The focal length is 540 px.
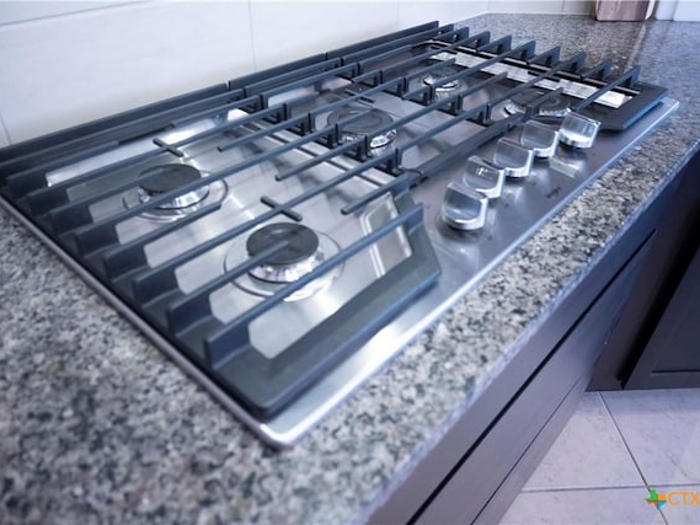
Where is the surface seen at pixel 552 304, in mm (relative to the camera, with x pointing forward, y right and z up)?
(512, 194, -40)

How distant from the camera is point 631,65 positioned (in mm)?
1020

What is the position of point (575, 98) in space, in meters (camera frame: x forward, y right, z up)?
(0.87, 0.37, 0.27)

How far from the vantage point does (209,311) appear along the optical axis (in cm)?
46

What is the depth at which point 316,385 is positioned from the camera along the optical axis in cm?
42

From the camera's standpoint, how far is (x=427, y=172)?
65 cm

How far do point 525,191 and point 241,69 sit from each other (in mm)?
543

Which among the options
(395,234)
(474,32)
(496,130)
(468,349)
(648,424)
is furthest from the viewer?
(648,424)

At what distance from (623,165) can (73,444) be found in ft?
2.29

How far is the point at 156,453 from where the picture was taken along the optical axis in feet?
1.24

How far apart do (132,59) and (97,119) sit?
0.11m

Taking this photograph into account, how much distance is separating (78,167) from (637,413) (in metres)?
1.49

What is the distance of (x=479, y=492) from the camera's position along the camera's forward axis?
790 mm

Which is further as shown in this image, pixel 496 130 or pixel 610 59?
pixel 610 59

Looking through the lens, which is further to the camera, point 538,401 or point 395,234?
point 538,401

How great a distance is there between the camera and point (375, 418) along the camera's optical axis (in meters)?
0.40

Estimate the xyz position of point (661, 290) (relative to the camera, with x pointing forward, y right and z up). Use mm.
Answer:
(1123, 655, -59)

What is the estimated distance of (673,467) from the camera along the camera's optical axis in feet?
4.44

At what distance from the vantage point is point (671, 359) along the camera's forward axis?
4.16 ft

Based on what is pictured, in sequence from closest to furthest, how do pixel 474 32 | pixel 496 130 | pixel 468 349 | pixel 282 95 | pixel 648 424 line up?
pixel 468 349 < pixel 496 130 < pixel 282 95 < pixel 474 32 < pixel 648 424

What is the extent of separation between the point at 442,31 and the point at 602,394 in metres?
1.09

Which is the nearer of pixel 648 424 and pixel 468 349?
pixel 468 349

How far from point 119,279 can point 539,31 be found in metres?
1.12
